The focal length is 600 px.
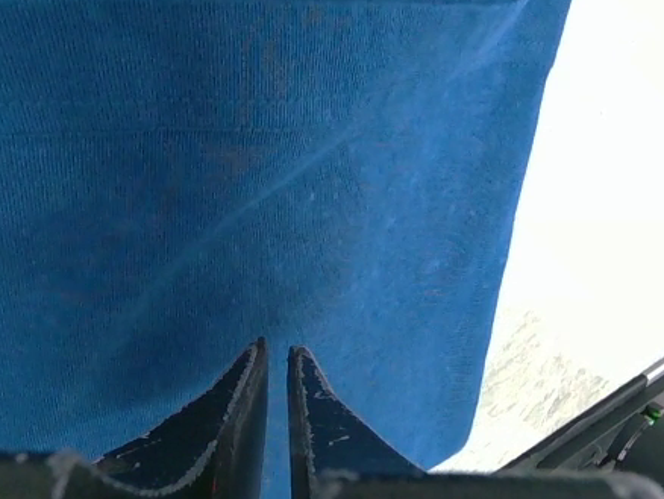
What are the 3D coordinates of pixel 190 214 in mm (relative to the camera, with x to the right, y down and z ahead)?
(-32, -8, 132)

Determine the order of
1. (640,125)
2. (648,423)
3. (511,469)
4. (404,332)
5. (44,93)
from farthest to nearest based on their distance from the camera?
1. (648,423)
2. (511,469)
3. (640,125)
4. (404,332)
5. (44,93)

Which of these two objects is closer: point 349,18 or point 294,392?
point 294,392

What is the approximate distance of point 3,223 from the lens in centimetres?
11.2

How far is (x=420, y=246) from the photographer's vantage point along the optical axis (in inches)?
7.50

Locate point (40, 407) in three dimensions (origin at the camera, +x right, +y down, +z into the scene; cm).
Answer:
(-6.8, 3.7, 13.3)

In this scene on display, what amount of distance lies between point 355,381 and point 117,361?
3.35 inches

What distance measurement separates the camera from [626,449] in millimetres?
401

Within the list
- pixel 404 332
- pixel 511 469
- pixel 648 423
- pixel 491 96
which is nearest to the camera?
pixel 491 96

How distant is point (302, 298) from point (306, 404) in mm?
64

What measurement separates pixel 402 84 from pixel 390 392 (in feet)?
0.371

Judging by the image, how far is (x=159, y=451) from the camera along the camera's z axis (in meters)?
0.077

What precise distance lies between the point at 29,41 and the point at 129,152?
2.6cm

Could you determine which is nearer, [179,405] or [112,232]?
[112,232]

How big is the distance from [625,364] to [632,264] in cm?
9.0

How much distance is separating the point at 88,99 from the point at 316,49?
47mm

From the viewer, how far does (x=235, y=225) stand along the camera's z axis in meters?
0.143

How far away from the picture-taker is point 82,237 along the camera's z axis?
122mm

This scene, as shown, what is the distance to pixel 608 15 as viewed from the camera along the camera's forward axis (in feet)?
0.747

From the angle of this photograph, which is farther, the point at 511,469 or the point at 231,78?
the point at 511,469

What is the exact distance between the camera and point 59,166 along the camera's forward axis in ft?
0.365

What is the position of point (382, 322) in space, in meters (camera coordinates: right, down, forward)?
(0.016, 0.024, 0.194)

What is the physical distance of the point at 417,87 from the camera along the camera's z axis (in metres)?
0.154
